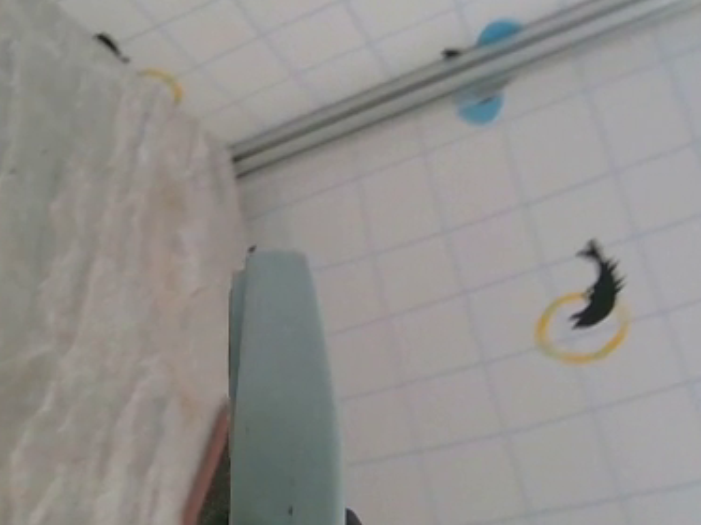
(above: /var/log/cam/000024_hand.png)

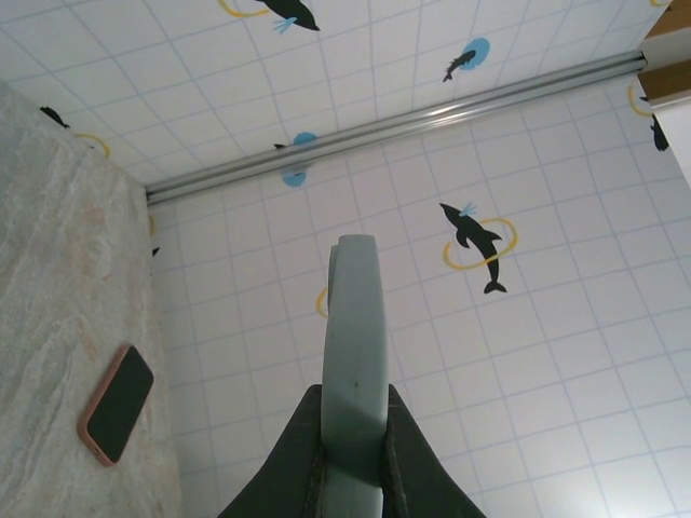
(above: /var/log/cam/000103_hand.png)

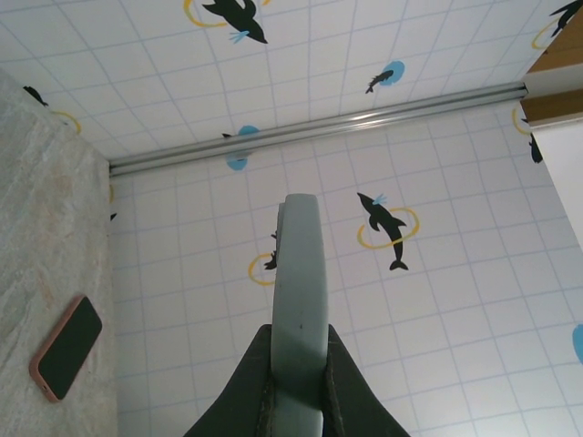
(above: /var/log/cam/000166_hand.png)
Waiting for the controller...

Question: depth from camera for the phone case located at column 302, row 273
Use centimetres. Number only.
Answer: 8.4

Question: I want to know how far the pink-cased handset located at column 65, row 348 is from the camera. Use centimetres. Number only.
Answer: 49.1

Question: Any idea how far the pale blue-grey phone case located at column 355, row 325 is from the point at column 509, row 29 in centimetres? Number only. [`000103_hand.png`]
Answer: 71.4

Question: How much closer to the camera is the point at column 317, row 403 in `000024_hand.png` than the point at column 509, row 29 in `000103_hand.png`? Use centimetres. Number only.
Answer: 55.9

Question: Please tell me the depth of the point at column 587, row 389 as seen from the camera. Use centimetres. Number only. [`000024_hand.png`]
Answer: 70.5

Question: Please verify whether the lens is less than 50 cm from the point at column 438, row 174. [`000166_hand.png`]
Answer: no

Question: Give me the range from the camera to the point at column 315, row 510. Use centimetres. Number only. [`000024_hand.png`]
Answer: 7.7

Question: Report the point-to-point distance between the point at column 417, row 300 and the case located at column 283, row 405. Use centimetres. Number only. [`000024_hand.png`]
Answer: 69.7

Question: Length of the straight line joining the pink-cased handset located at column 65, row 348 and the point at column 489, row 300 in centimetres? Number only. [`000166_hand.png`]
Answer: 74.4

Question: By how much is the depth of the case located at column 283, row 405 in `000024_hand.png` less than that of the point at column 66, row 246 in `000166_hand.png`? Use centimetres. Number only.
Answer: 47.2

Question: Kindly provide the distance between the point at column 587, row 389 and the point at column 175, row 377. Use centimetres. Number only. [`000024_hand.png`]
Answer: 38.7

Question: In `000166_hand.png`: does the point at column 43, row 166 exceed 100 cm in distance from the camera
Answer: no

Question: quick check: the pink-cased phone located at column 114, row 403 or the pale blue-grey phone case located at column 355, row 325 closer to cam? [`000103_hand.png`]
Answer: pale blue-grey phone case

